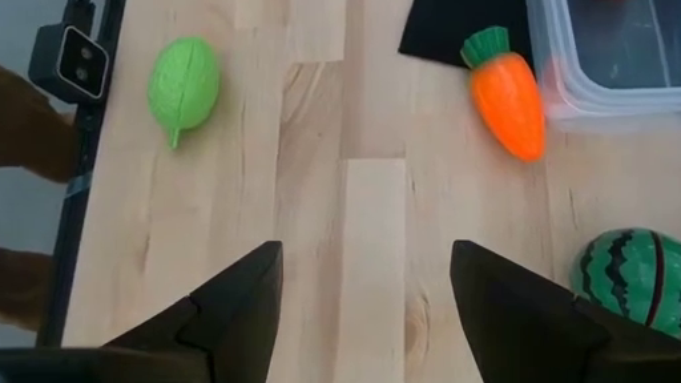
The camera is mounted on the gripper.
Query: If I put my fingers on the right side of the watermelon ball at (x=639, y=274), from the camera's view, are they between the watermelon ball and the toy carrot?
Result: no
Query: Which way would a fan aimed from the toy carrot at the watermelon ball push the air, left or right as seen by the camera?
Result: right
